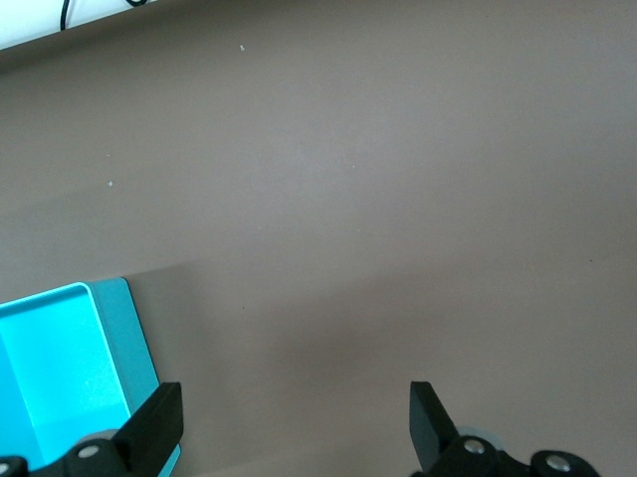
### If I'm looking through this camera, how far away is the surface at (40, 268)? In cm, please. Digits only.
60.5

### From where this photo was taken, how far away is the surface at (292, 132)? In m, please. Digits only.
0.568

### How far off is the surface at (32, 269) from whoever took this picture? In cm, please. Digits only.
60.6

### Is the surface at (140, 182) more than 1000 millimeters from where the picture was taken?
No

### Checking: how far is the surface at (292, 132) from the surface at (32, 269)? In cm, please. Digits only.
46.5

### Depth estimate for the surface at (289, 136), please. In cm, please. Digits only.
56.9

